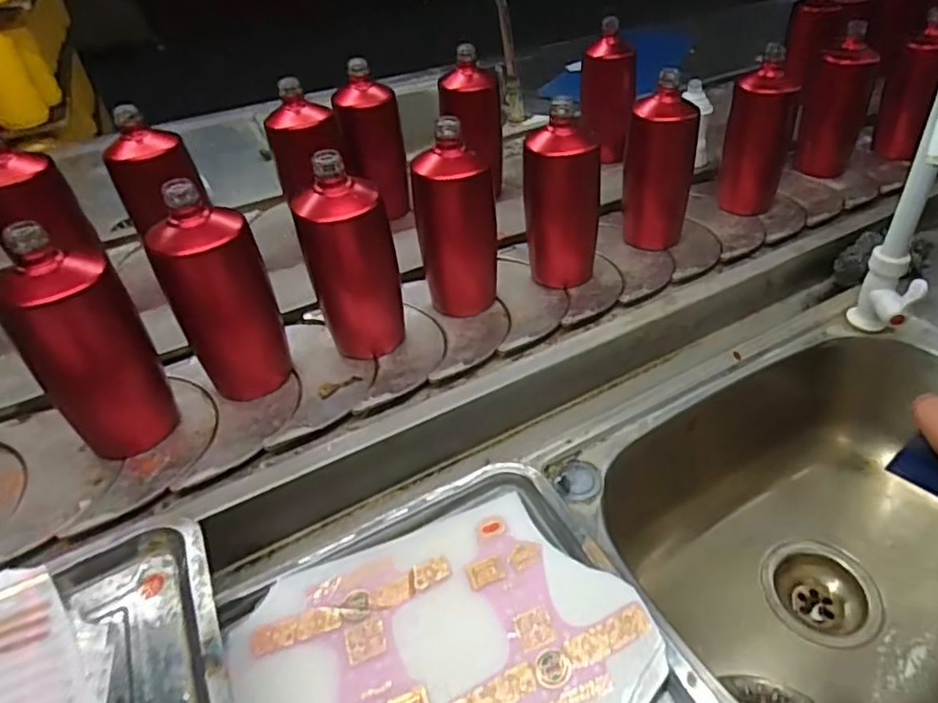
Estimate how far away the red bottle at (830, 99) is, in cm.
90.4
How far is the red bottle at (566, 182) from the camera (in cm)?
68.7
